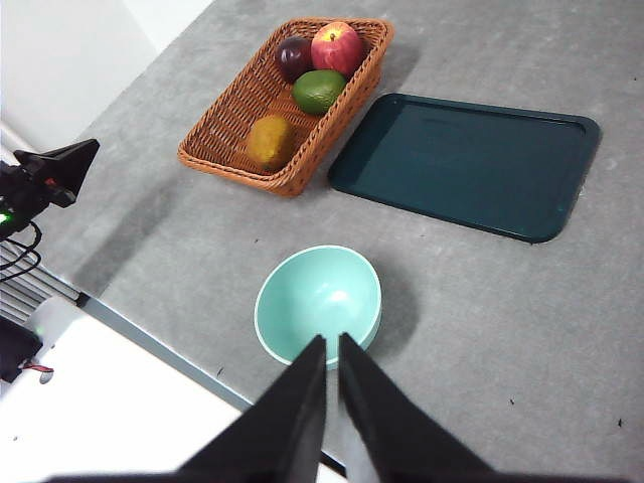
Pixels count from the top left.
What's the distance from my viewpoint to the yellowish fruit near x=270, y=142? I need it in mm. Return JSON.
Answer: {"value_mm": 547}
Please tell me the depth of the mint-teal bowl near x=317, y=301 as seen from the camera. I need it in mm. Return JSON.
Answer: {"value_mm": 459}
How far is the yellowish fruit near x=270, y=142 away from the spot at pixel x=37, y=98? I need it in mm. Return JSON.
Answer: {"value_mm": 1111}
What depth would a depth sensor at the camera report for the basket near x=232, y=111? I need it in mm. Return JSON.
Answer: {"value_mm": 630}
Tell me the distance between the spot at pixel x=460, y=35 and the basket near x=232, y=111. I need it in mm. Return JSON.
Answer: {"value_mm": 330}
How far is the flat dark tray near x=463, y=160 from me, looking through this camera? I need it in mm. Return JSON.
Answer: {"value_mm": 503}
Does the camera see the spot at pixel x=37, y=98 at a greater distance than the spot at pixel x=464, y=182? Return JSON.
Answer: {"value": true}
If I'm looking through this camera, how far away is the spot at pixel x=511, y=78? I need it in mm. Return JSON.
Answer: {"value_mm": 552}
